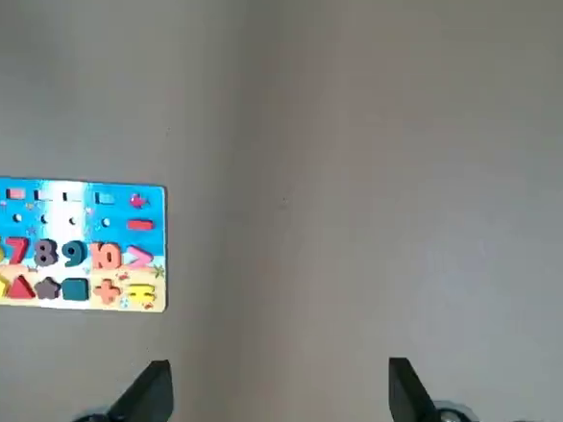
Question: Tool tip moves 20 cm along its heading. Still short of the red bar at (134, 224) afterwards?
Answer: yes

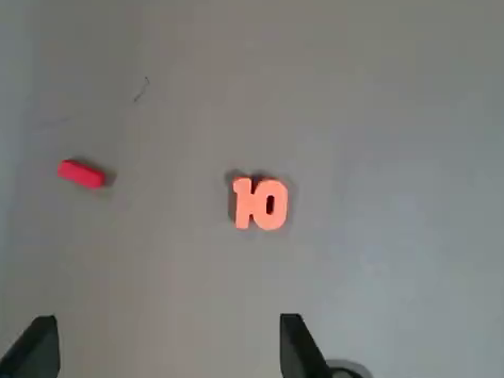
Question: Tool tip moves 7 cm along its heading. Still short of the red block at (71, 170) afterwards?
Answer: yes

